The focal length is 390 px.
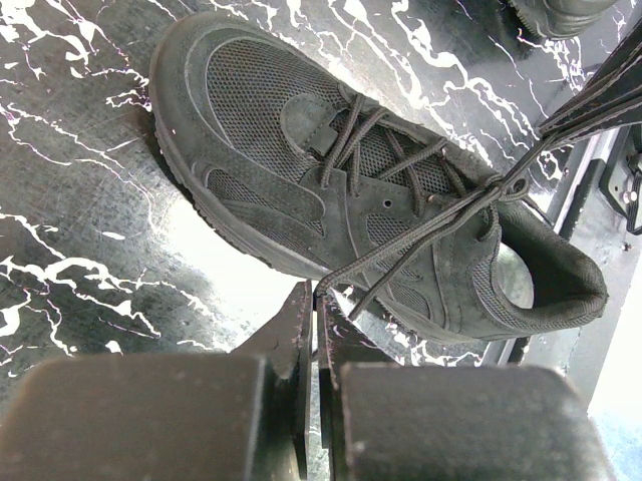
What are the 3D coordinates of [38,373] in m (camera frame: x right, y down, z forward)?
(-0.025, 0.011, 0.034)

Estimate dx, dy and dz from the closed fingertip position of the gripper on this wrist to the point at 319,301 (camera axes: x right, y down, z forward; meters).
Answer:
(0.001, -0.001, -0.022)

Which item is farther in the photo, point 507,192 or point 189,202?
point 189,202

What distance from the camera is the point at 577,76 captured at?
1.297ft

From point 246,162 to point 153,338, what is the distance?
0.11 meters

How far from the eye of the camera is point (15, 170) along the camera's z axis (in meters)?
0.19

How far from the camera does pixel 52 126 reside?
19.5 centimetres

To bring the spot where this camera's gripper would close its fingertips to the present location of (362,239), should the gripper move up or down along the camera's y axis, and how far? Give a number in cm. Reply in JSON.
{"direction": "up", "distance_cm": 2.1}

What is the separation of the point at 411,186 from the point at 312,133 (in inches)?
2.06

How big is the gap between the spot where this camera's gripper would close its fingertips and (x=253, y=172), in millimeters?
70

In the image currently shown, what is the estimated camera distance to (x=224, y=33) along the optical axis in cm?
17.3

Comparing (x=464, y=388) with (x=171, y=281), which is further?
(x=171, y=281)

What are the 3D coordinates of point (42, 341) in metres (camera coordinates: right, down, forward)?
(-0.140, 0.048, 0.193)

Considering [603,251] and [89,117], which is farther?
[603,251]

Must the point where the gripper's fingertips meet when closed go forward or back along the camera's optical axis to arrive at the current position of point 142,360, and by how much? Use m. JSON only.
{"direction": "back", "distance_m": 0.114}

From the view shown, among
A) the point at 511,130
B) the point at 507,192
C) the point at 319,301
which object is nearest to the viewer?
the point at 319,301

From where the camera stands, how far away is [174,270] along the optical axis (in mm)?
221

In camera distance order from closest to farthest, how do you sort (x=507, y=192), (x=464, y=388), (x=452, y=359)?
(x=464, y=388) < (x=507, y=192) < (x=452, y=359)

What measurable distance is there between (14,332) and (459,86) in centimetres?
34.2

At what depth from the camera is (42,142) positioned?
0.633 feet

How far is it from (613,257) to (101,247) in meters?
0.48

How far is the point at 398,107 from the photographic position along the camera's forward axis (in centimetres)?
29.2

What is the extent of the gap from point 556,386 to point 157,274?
0.706ft

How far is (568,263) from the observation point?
0.22 m

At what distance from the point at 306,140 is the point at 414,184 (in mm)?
54

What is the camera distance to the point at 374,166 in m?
0.19

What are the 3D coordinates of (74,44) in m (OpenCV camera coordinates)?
(-0.128, -0.103, 0.199)
